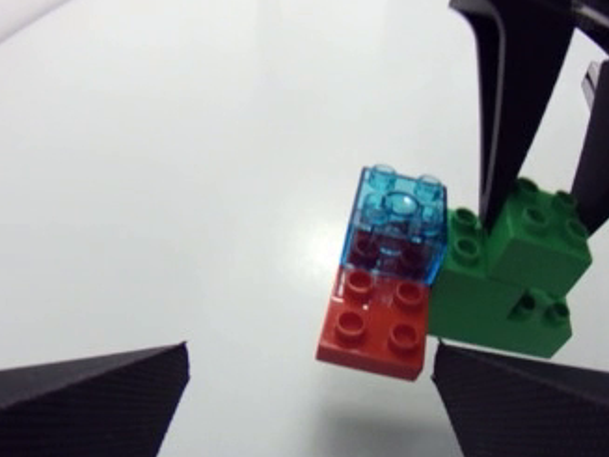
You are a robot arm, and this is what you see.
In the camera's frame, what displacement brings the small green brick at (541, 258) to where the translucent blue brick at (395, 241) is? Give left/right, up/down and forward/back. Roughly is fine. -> left by 5 cm, up by 1 cm, forward by 1 cm
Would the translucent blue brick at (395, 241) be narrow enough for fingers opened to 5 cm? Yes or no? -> yes
